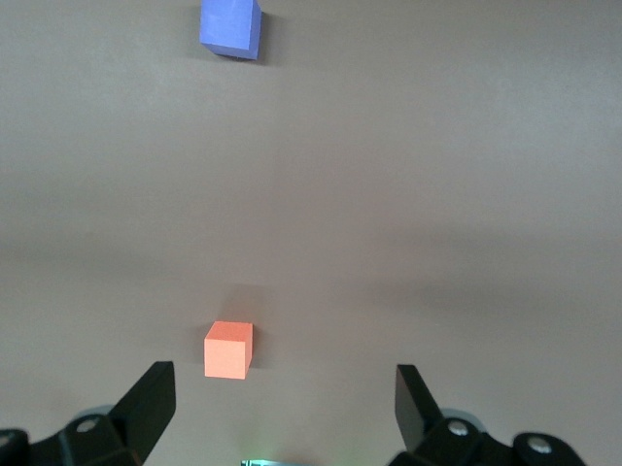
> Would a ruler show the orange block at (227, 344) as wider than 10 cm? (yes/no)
no
